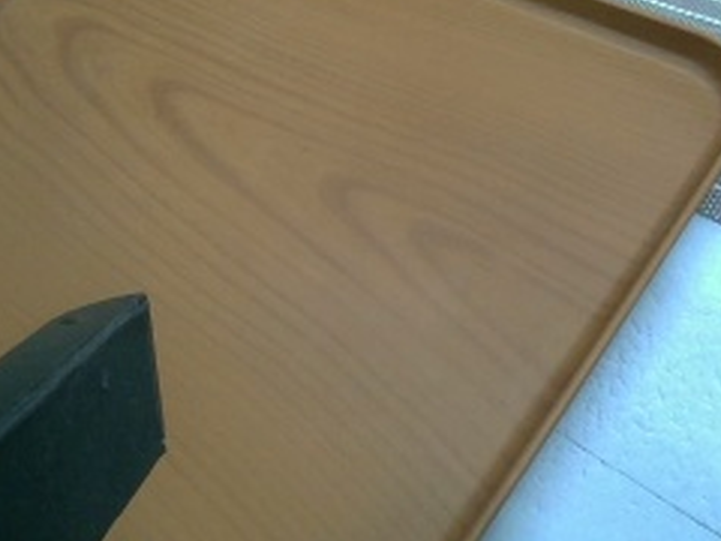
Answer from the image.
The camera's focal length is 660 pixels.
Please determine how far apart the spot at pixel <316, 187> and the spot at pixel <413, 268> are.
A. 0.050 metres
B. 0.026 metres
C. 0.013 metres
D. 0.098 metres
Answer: A.
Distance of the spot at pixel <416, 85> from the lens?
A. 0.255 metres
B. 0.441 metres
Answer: A.
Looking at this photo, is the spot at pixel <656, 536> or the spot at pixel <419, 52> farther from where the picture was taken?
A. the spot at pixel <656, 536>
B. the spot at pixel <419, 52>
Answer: B.
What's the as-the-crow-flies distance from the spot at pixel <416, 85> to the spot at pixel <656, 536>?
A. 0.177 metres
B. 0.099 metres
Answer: A.
